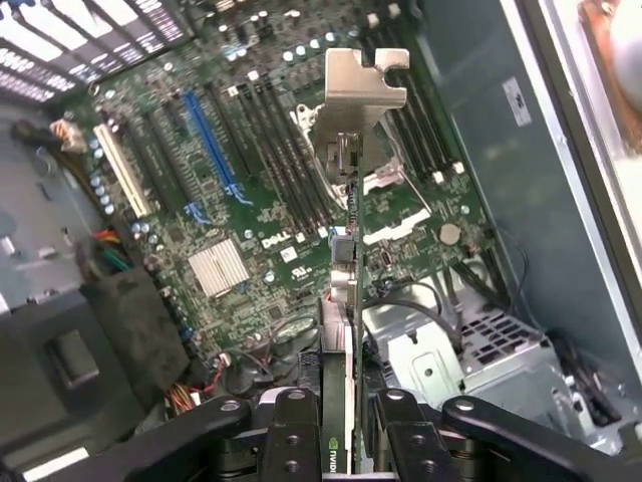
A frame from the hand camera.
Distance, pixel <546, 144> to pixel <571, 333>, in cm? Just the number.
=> 16.4
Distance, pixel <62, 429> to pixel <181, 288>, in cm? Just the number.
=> 15.6
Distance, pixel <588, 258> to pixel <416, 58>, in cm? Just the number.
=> 22.5
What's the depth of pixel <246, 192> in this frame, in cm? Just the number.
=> 36.4
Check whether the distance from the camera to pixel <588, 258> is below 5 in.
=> No.
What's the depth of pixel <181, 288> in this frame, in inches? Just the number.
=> 14.6
